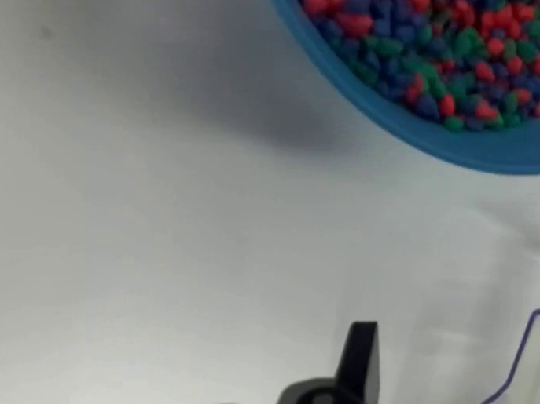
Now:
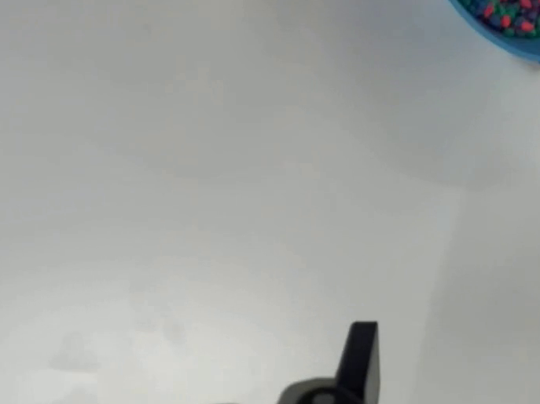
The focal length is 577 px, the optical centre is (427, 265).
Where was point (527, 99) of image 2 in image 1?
[499, 207]
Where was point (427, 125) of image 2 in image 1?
[338, 255]
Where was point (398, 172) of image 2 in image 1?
[293, 327]
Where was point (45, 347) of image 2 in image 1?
out of view
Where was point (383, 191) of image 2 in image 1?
[268, 356]
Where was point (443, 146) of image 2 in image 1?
[366, 283]
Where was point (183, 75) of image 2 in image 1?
out of view
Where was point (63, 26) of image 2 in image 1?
out of view
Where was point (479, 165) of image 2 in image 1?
[425, 306]
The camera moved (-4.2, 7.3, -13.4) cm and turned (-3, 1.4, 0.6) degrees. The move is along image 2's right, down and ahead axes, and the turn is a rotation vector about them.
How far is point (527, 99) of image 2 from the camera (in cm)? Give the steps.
Same point in image 1: (499, 207)
Lens distortion: small
With the camera's turn undone = (499, 207) rotated by (3, -1.4, -0.6) degrees = (484, 176)
Shift in y = 176 − 99 = 77 px
Pixels from centre = 176 − 265 = -89 px
Depth = (focal length × move down − pixels from centre × move ahead) ÷ shift = (577 × 7.3 − (-89) × (-13.4)) ÷ 77 = (4212.1 − 1192.6) ÷ 77 = 3019.5 ÷ 77 = 39.2 cm
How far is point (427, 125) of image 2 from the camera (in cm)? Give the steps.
Same point in image 1: (338, 255)
Lens distortion: small
With the camera's turn undone = (338, 255) rotated by (3, -1.4, -0.6) degrees = (323, 226)
Shift in x = 323 − 427 = -104 px
Pixels from centre = 323 − 427 = -104 px
Depth = (focal length × move right − pixels from centre × move ahead) ÷ shift = (577 × (-4.2) − (-104) × (-13.4)) ÷ (-104) = (-2423.4 − 1393.6) ÷ (-104) = -3817 ÷ (-104) = 36.7 cm
